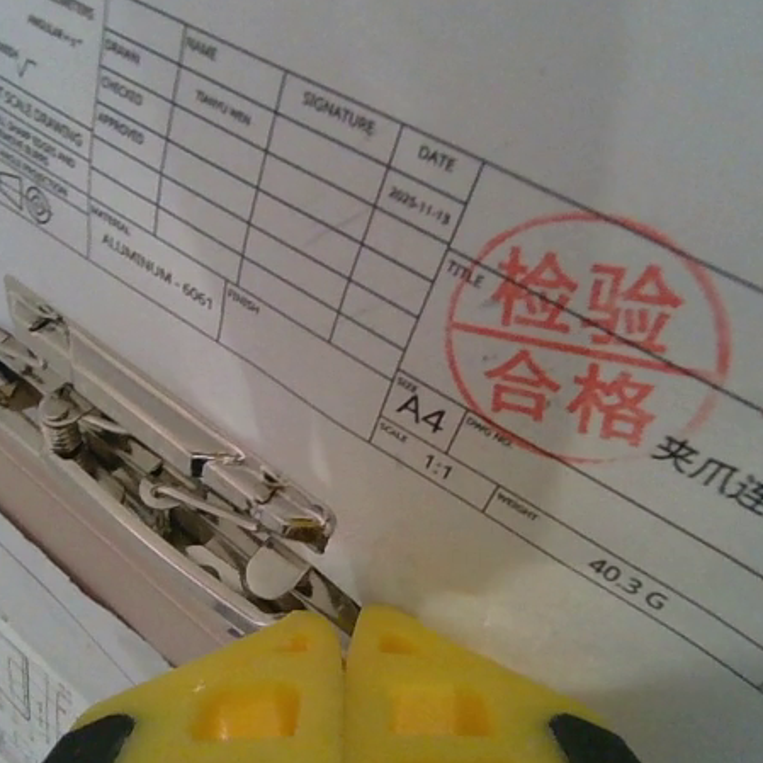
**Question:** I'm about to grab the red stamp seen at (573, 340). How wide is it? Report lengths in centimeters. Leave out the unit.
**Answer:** 2.5

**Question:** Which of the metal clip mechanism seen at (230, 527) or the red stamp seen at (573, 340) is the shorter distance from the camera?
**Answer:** red stamp

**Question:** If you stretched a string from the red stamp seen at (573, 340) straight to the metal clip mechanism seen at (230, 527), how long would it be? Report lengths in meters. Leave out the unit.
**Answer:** 0.060

